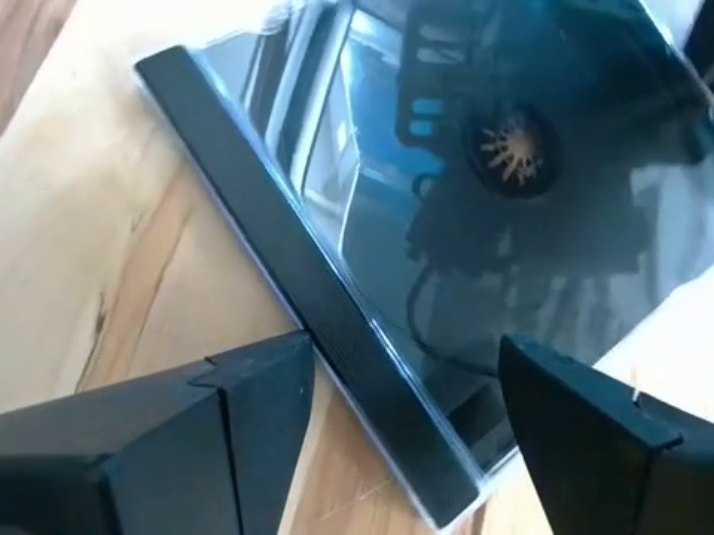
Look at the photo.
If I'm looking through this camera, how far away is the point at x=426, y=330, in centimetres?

11.1

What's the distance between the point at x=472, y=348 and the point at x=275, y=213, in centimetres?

5.5

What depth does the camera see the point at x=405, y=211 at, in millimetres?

116

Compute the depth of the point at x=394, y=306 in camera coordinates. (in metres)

0.111

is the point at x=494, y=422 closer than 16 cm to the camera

Yes.

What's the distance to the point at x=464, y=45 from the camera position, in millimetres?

130

